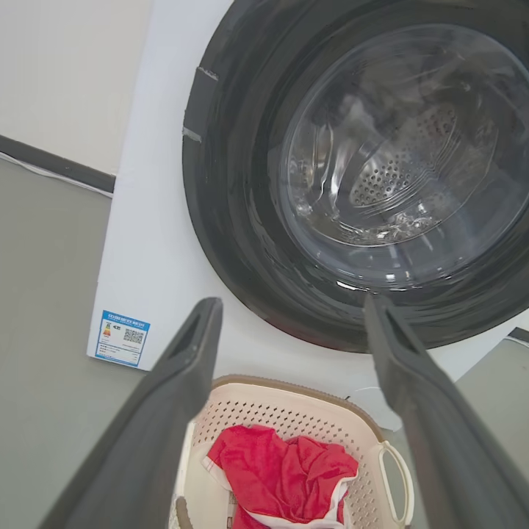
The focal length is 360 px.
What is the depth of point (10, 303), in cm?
63.6
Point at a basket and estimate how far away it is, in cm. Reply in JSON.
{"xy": [284, 406], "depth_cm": 59.8}
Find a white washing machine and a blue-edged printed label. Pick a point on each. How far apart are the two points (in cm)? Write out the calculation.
White washing machine: pixel (391, 148), depth ~ 46.9 cm
Blue-edged printed label: pixel (124, 331), depth ~ 61.7 cm
Difference across the image ~ 49.4 cm
Depth difference = 61.7 - 46.9 = 14.8 cm
Distance = sqrt(difference across the image**2 + depth difference**2) = sqrt(49.4**2 + 14.8**2) = 51.6 cm
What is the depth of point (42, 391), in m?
0.56
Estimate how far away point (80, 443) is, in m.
0.52
